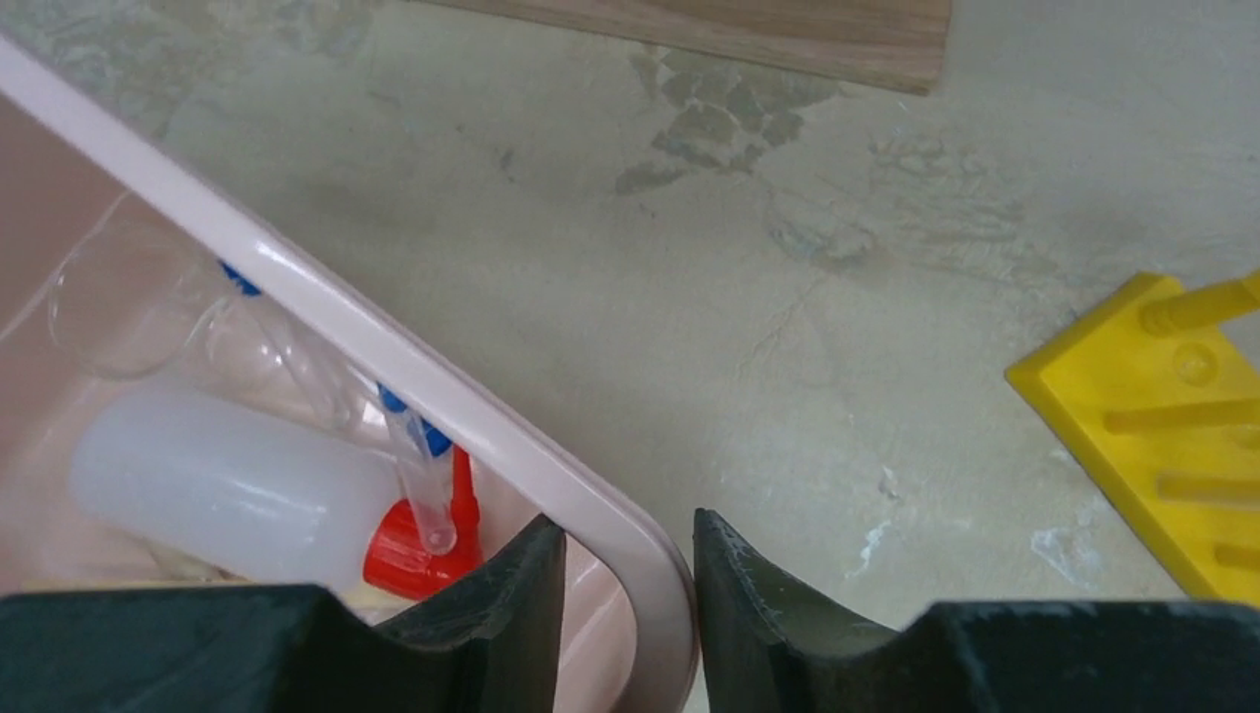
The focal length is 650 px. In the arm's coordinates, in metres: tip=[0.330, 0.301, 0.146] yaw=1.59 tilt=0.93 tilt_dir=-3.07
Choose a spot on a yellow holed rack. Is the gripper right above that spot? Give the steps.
Yellow holed rack: at (1140, 385)
Where the gripper would land: (631, 523)
Offset right in the picture ≈ 0.202 m
Offset up in the picture ≈ 0.049 m
Picture right, in the arm's axes = (cos(yaw), sin(yaw)) = (cos(1.59), sin(1.59)) = (-0.019, 1.000)
Picture up, in the arm's axes = (-sin(yaw), cos(yaw)) = (-1.000, -0.019)
Move = offset right · picture right + offset up · picture up = 0.202 · (-0.019, 1.000) + 0.049 · (-1.000, -0.019) = (-0.053, 0.201) m
Goal = tip + move = (0.330, 0.301) + (-0.053, 0.201) = (0.277, 0.502) m
Length of the move = √((-0.053)² + 0.201²) = 0.208 m
Lined up (within 0.02 m)? 0.208 ≥ 0.02, so no
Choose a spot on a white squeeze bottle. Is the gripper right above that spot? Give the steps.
White squeeze bottle: at (216, 479)
Where the gripper would land: (631, 523)
Offset right in the picture ≈ -0.160 m
Offset up in the picture ≈ 0.012 m
Picture right, in the arm's axes = (cos(yaw), sin(yaw)) = (cos(1.59), sin(1.59)) = (-0.019, 1.000)
Picture up, in the arm's axes = (-sin(yaw), cos(yaw)) = (-1.000, -0.019)
Move = offset right · picture right + offset up · picture up = -0.160 · (-0.019, 1.000) + 0.012 · (-1.000, -0.019) = (-0.009, -0.160) m
Goal = tip + move = (0.330, 0.301) + (-0.009, -0.160) = (0.321, 0.141) m
Length of the move = √((-0.009)² + (-0.160)²) = 0.160 m
Lined up (within 0.02 m)? 0.160 ≥ 0.02, so no
